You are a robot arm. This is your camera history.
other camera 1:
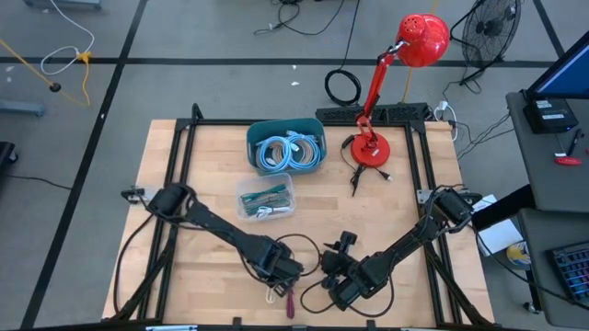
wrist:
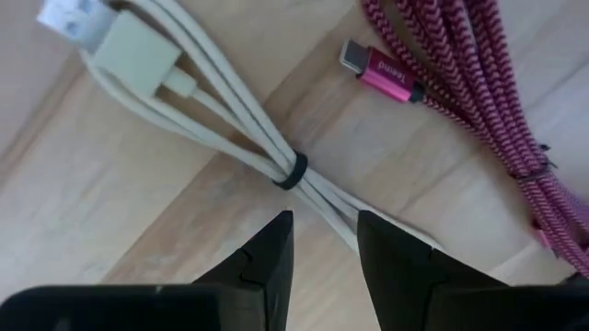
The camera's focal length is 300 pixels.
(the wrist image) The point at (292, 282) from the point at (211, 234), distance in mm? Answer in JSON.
{"result_mm": 45}
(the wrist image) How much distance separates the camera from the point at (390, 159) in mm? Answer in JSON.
{"result_mm": 110}
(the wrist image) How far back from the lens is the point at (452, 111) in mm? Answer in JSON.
{"result_mm": 98}
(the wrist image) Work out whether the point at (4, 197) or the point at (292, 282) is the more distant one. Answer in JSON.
{"result": "point at (292, 282)"}
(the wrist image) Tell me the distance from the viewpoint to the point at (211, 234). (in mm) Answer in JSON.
{"result_mm": 117}
